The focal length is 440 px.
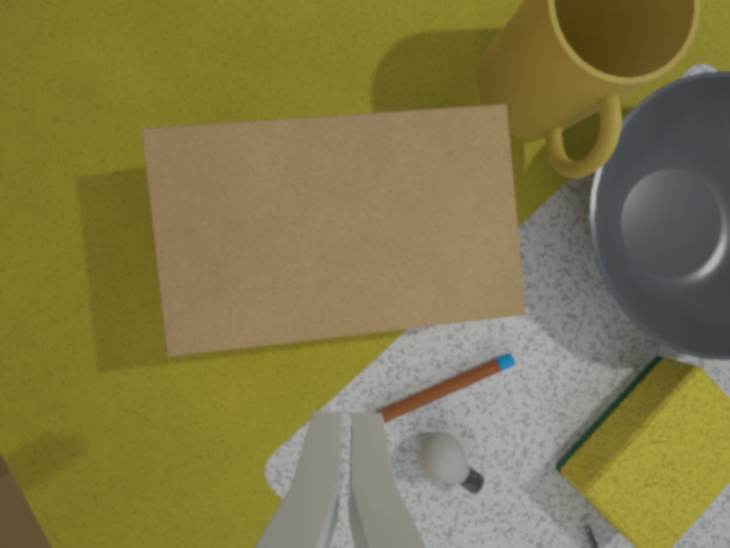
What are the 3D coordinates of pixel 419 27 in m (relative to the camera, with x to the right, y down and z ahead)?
(0.038, -0.168, 0.299)

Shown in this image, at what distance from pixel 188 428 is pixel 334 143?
20.6 centimetres

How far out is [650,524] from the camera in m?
0.282

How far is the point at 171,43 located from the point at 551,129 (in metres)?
0.251

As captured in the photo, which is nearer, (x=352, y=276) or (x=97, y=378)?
(x=352, y=276)

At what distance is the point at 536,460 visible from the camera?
31.2 cm

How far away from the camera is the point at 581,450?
0.998ft

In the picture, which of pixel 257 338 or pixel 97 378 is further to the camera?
pixel 97 378

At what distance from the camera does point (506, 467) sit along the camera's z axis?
12.19 inches

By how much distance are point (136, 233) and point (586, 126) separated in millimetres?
318

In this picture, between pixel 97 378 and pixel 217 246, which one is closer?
pixel 217 246

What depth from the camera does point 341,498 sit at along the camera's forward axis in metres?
0.298

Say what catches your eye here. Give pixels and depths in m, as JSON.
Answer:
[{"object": "sponge", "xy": [655, 454], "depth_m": 0.281}, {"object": "bowl", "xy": [670, 216], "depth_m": 0.315}, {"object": "mug", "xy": [568, 84], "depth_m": 0.229}, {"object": "box", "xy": [332, 226], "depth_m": 0.230}, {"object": "bulb", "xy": [446, 463], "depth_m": 0.273}, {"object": "pen", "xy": [446, 387], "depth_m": 0.295}]

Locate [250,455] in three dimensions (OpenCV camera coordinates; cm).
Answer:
(-7.7, 12.1, 29.2)

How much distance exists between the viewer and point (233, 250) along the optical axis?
224 millimetres

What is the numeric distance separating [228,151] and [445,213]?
0.118 m

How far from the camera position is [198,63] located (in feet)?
0.934

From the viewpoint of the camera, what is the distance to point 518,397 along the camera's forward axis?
0.310m
